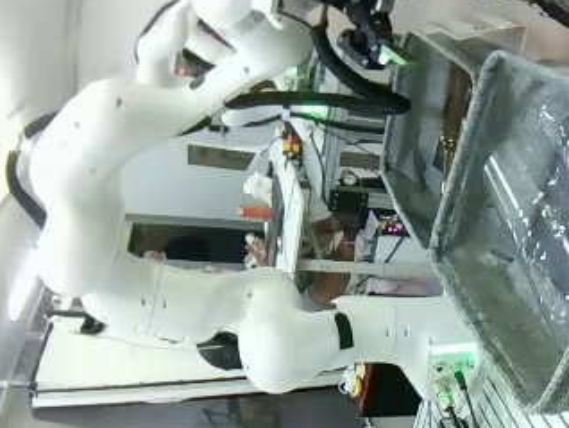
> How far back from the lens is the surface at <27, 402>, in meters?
About 3.828 m from the camera.
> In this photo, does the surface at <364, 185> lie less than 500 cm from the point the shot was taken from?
Yep.
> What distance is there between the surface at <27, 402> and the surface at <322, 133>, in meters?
It's about 2.719 m.
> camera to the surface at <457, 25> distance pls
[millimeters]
The camera is 870 mm from the surface at <457, 25>.
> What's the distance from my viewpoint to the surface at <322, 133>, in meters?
2.422 m.
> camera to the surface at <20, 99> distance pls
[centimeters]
Its depth is about 458.0 cm.
